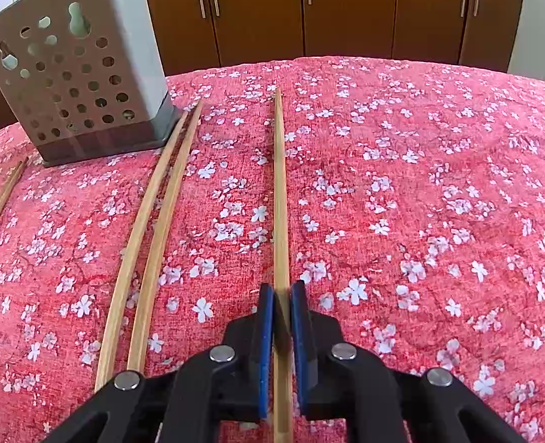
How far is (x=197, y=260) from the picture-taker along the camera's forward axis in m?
0.146

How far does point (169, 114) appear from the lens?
0.224m

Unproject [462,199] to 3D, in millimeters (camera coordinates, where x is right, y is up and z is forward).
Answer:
(111, 13, 157)

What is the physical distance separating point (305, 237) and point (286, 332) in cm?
5.1

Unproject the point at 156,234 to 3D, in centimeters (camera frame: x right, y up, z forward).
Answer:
(-6.1, -0.7, 15.5)

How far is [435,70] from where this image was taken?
27.9 centimetres

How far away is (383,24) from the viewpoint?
1104 millimetres

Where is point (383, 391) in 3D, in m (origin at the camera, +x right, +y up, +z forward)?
(0.025, -0.039, 0.060)

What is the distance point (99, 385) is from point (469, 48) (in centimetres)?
174.9

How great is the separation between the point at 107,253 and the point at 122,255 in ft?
0.034

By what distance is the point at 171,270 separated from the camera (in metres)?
0.143

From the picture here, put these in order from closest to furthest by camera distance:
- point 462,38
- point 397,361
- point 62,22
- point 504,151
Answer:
point 397,361, point 62,22, point 504,151, point 462,38

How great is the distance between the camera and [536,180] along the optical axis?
16.3 centimetres

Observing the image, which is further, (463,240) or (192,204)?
(192,204)

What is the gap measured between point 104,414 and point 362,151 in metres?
0.190

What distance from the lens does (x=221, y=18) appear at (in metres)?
1.081

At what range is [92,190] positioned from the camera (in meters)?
0.188

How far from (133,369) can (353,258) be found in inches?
4.34

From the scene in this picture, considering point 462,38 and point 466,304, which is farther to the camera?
point 462,38

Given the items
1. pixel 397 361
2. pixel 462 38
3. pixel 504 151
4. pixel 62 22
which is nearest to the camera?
pixel 397 361

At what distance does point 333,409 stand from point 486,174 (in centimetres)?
18.4

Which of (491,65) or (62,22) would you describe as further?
(491,65)

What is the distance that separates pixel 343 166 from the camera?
0.593 ft
